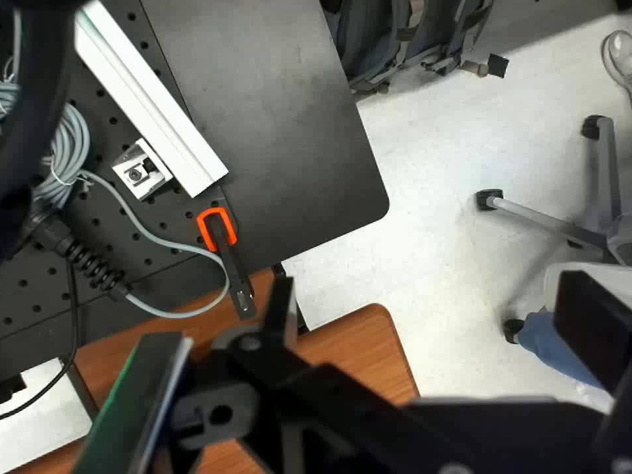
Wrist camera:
Which sits closer to the camera, pixel (488,219) or pixel (577,290), in this frame?
Options: pixel (577,290) | pixel (488,219)
Answer:
pixel (577,290)
Let me know the depth of pixel (247,399).
Options: 0.17 metres | 0.26 metres | 0.11 metres | 0.07 metres
Answer:
0.11 metres
Depth reading at pixel (629,149)?
Options: 2.42 metres | 1.40 metres | 4.18 metres | 7.22 metres
Answer:
1.40 metres
Along the viewing direction, how far away is pixel (513,394)?
Options: 0.29 metres | 0.84 metres | 1.42 metres | 0.49 metres
Answer:
1.42 metres
Can you tell how far pixel (509,22) is from the camera?
Options: 1.28 metres | 0.64 metres | 0.91 metres | 1.81 metres
Answer:
1.28 metres
So how far is pixel (247,399) from pixel (488,219)?
Options: 2.55 metres | 0.36 metres | 1.33 metres | 0.69 metres
Answer:
1.33 metres
